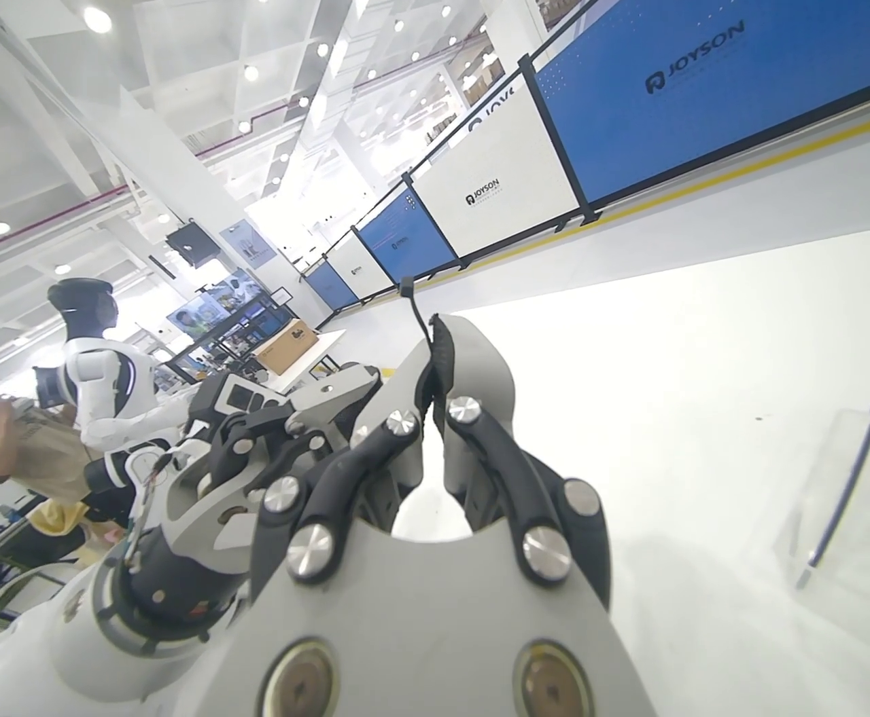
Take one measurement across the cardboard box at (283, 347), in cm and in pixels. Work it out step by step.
Real size ~ 29.4 cm
Opposite edges: (264, 365), (307, 326)
Size in the image = sqrt((307 - 264)**2 + (365 - 326)**2) = 58 px
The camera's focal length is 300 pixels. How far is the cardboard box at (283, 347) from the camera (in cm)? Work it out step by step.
Distance from the camera = focal length * real size / size in the image = 300 * 29.4 / 58 = 152.1 cm
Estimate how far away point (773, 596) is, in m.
0.153
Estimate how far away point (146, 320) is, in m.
4.125
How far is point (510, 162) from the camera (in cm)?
220.1
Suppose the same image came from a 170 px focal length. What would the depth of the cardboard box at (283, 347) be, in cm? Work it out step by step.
Distance from the camera = focal length * real size / size in the image = 170 * 29.4 / 58 = 86.2 cm
